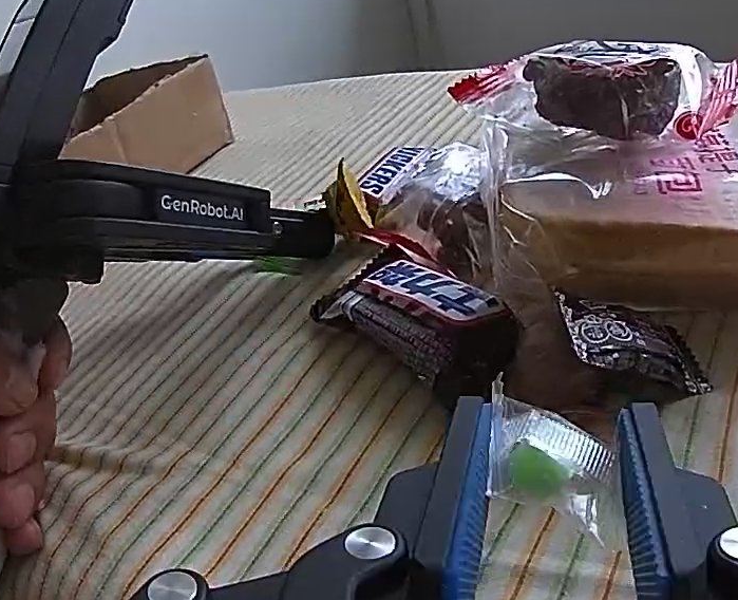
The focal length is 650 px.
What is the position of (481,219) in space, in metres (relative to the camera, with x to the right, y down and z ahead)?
(0.039, -0.028, 0.222)

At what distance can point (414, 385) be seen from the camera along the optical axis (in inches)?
7.65

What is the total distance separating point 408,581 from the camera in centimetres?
7.9

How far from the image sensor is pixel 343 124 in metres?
0.41

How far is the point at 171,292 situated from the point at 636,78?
21.5 centimetres

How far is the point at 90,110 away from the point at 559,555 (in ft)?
1.71

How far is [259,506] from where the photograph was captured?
0.17 meters

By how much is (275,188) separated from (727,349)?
260 mm

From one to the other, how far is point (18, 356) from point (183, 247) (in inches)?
2.31

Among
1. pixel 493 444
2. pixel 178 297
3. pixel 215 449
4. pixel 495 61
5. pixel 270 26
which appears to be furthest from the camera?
pixel 495 61

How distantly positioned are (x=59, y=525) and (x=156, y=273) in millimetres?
147

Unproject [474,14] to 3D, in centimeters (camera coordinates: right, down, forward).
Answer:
(13.3, -39.8, 84.0)

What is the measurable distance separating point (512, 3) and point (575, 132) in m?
0.72

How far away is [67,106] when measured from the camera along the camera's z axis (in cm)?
16.0

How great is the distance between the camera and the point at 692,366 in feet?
0.52

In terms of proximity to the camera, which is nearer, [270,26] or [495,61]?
[270,26]

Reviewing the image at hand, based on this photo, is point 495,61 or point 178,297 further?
point 495,61

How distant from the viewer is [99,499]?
18.9 centimetres

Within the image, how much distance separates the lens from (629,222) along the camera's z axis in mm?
158

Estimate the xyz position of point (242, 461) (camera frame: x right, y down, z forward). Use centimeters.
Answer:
(-3.9, 4.7, 18.9)

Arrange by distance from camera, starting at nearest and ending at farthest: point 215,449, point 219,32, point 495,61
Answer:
1. point 215,449
2. point 219,32
3. point 495,61

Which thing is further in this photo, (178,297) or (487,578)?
(178,297)

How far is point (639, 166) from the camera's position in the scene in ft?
0.53
